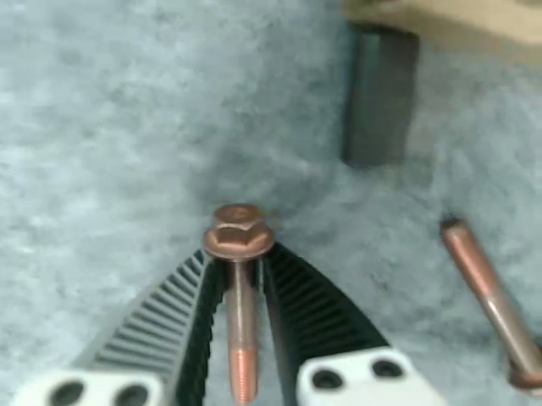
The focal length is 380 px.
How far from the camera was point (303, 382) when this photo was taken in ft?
0.24

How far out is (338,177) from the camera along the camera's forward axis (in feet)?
0.39

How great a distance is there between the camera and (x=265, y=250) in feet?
0.37

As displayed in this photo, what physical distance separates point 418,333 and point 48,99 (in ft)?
0.46

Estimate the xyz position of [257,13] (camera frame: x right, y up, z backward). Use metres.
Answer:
(-0.003, 0.051, -0.101)

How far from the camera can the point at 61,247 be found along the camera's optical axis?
0.12 m

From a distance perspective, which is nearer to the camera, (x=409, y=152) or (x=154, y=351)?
(x=154, y=351)

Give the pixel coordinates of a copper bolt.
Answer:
(241, 244)

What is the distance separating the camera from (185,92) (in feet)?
0.35

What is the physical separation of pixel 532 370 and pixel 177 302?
12.8cm

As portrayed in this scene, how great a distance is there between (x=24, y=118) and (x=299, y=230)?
8.8cm

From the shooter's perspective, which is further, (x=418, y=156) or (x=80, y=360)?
(x=418, y=156)

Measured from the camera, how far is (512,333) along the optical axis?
0.435ft

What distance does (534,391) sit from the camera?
0.440 feet

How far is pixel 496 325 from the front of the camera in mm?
132

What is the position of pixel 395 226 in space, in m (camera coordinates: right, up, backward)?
(0.041, -0.007, -0.125)

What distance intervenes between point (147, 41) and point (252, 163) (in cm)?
4.4
